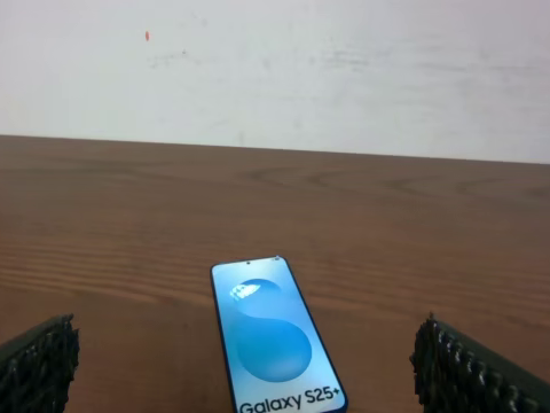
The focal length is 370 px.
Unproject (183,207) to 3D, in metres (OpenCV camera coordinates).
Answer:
(-0.112, 0.001, 0.450)

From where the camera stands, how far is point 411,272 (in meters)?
0.375

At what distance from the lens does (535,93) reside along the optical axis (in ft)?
1.893

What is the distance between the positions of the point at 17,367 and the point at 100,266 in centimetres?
30.3

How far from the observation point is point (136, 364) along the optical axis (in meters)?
0.266

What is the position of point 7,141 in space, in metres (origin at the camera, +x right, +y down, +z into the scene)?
(-0.447, -0.108, 0.587)

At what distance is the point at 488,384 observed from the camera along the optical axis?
0.243 ft

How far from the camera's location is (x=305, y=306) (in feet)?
1.031

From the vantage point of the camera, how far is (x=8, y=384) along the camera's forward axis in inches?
2.76

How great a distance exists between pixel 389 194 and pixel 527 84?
0.280 metres

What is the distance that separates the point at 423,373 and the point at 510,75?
0.601 metres

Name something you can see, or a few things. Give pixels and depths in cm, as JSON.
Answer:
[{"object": "white wall", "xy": [269, 69], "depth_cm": 55.4}]

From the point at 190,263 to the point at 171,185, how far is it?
167 mm

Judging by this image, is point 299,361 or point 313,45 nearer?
point 299,361

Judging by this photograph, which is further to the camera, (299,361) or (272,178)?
(272,178)

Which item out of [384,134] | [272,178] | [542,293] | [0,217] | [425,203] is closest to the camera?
[542,293]

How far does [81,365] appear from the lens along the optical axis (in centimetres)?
26.1

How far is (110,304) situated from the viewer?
311 millimetres
